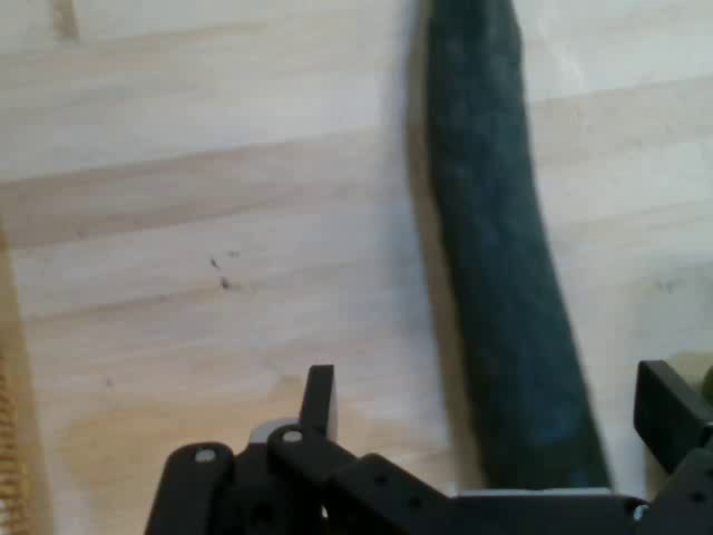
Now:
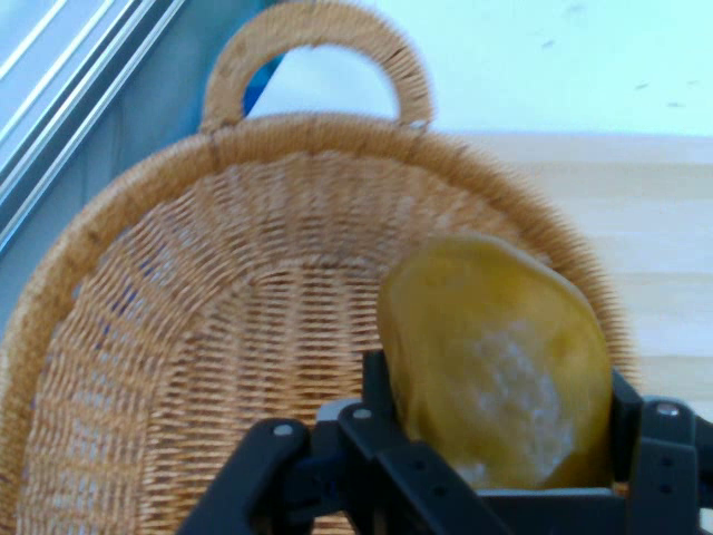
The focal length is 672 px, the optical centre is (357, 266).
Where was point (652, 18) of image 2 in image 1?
out of view
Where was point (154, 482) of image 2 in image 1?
out of view
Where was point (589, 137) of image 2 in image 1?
out of view
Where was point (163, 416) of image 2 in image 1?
out of view
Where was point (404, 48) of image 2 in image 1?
out of view
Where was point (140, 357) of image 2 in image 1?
out of view
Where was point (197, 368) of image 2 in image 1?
out of view
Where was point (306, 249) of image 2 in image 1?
out of view
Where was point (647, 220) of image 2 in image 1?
out of view
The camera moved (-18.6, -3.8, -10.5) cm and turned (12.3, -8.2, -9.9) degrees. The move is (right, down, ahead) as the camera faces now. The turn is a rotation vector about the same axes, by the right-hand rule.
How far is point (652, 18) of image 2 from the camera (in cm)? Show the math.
Match in image 1: out of view, so can't triangulate
Depth by eye ~ 48.4 cm
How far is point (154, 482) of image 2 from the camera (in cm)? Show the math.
Match in image 1: out of view, so can't triangulate
Depth by eye ~ 32.1 cm
